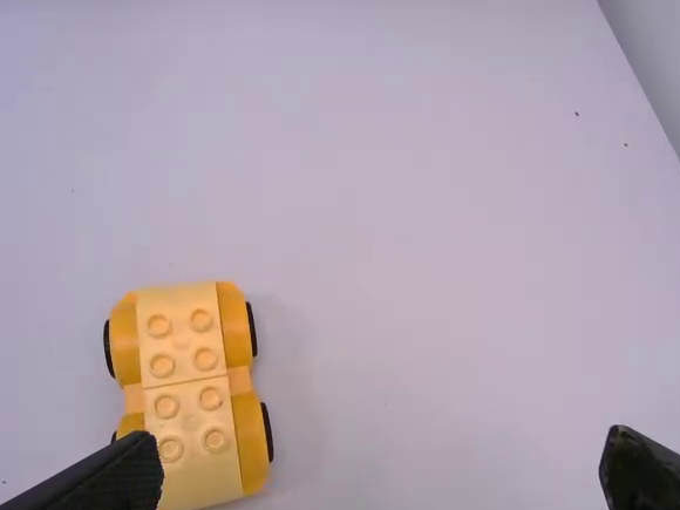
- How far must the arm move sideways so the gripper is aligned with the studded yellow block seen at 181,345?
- 3.1 inches left
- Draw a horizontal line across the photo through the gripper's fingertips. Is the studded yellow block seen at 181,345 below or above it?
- above
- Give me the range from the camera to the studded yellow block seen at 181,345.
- 7.2 inches
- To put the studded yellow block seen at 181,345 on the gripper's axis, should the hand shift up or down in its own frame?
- down
